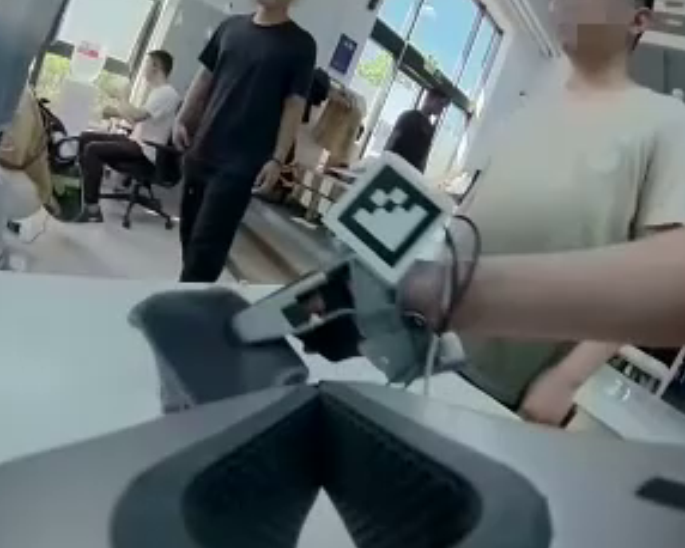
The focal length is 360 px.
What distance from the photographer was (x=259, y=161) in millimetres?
1387

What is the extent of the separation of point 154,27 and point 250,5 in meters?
0.99

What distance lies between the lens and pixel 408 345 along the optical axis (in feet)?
0.90

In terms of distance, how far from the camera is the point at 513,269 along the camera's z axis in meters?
0.27

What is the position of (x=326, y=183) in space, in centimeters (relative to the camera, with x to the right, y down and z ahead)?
(-14.4, -85.8, 333.2)

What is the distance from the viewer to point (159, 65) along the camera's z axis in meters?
2.21

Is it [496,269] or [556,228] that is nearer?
[496,269]

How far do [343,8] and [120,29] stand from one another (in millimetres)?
2500

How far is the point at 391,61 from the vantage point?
4364 millimetres

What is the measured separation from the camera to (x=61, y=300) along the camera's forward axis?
36.5cm

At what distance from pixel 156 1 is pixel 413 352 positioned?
3949 millimetres

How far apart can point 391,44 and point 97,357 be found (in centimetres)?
508.6

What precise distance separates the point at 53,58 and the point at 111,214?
1719mm

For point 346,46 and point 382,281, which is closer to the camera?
point 382,281

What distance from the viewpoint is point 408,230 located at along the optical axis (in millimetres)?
231

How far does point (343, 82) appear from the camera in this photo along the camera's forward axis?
4002mm

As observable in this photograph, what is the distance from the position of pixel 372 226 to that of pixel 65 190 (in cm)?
200.6

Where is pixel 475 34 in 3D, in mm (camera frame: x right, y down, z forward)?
(2172, -3666, 4726)

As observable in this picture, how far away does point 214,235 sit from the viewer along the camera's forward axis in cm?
145.1

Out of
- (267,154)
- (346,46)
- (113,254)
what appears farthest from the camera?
(346,46)

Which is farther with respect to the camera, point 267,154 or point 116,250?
point 116,250

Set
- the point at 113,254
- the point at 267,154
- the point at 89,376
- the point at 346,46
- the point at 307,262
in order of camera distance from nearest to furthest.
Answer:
the point at 89,376 < the point at 267,154 < the point at 113,254 < the point at 307,262 < the point at 346,46

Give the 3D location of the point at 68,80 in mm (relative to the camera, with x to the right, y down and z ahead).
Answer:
(-2104, -1408, 2050)
